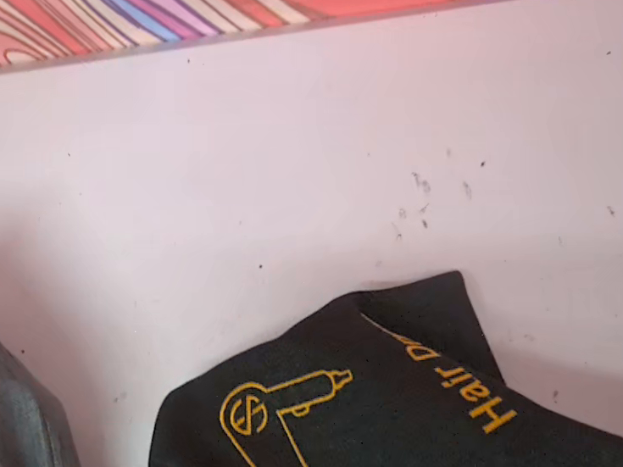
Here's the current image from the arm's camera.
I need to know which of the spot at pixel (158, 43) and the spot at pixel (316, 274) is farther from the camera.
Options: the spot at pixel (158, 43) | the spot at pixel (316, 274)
the spot at pixel (158, 43)
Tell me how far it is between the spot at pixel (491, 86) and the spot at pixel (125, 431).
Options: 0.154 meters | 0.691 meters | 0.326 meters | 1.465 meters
0.326 meters
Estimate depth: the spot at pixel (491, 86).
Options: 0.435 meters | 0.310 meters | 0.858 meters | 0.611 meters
0.435 meters
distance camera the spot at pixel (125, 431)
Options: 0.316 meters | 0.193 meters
0.316 meters
